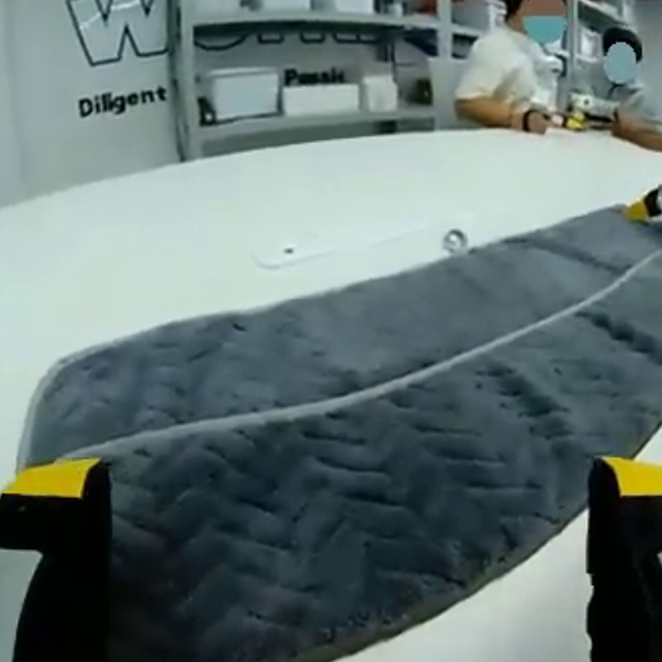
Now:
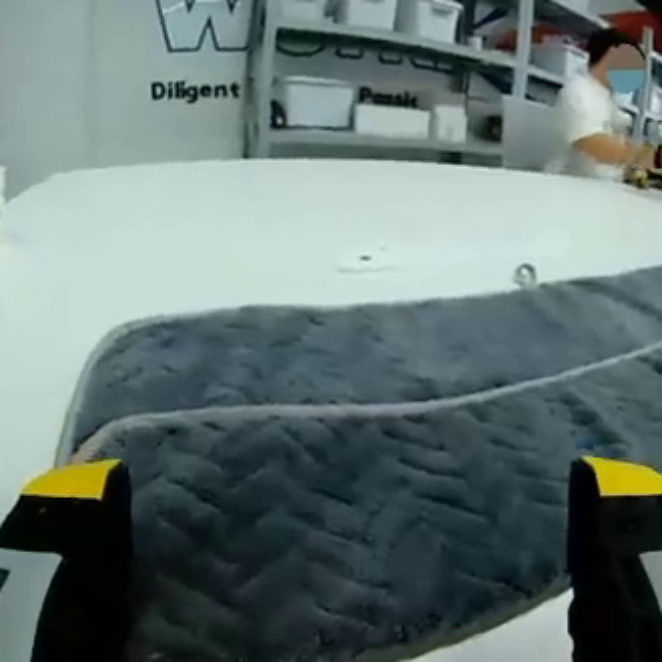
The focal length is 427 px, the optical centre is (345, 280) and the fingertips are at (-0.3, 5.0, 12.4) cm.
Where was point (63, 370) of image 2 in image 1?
[10, 416]
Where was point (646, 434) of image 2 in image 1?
[586, 395]
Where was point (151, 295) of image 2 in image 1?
[85, 324]
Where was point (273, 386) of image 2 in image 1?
[199, 400]
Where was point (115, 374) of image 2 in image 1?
[55, 413]
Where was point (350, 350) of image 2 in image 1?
[270, 351]
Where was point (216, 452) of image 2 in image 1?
[145, 479]
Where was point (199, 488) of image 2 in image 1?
[133, 516]
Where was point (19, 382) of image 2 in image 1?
out of view
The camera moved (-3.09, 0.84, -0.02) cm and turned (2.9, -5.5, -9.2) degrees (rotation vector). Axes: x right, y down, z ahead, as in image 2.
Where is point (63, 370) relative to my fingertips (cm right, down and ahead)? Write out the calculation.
Match in image 1: (10, 416)
Lens distortion: too large to triangulate
Estimated depth ≈ 20.4 cm
Right of the camera ≈ -16.4 cm
Down from the camera ≈ 5.2 cm
From the fingertips = (right, down, depth) - fingertips = (-16.4, 5.2, 20.4) - (-0.3, 5.0, 12.4) = (-16.1, 0.2, 8.0) cm
Between the fingers? no
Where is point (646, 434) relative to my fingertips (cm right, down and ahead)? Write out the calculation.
Match in image 1: (586, 395)
Lens distortion: too large to triangulate
Estimated depth ≈ 18.4 cm
Right of the camera ≈ 16.9 cm
Down from the camera ≈ 8.6 cm
From the fingertips = (right, down, depth) - fingertips = (16.9, 8.6, 18.4) - (-0.3, 5.0, 12.4) = (17.2, 3.6, 6.0) cm
Between the fingers? no
